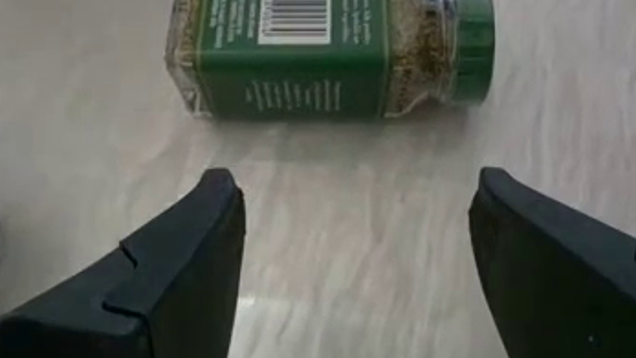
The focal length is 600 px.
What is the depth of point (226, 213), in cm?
8.7
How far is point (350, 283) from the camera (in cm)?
19.6
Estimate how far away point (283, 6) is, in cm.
19.6
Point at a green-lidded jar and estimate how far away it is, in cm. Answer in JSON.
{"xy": [332, 43], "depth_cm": 19.0}
